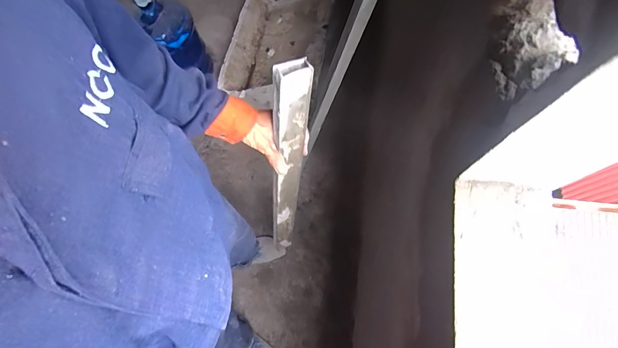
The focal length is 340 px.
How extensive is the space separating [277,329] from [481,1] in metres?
1.179

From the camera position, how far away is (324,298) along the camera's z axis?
127.5 centimetres

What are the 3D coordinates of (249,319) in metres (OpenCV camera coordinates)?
(-0.219, 0.533, 1.253)

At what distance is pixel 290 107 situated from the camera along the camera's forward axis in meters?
0.498

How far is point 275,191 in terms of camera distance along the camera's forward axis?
0.731m

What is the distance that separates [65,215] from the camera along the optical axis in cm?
19.3

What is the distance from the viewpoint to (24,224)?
0.148 meters

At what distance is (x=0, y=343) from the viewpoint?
0.166 m

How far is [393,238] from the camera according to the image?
50.42 inches

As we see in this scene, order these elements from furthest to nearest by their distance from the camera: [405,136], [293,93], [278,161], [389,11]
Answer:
[405,136] → [389,11] → [278,161] → [293,93]

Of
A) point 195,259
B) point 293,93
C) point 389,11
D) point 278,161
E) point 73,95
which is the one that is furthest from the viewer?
point 389,11

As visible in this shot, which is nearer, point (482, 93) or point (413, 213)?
point (482, 93)

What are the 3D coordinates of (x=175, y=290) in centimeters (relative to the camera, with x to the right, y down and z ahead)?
(-11.2, 9.8, 28.7)

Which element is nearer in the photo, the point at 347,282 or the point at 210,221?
the point at 210,221

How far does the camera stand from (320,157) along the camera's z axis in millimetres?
1426

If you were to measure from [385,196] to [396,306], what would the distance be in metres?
0.396

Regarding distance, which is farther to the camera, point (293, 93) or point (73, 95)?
point (293, 93)

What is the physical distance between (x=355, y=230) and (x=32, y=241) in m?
1.233

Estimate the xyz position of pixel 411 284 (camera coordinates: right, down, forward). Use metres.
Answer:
(0.370, 0.395, 1.226)

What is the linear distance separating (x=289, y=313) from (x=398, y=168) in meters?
0.675

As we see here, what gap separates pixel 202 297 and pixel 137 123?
16.9cm

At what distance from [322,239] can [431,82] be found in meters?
0.694

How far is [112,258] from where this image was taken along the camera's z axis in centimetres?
22.4
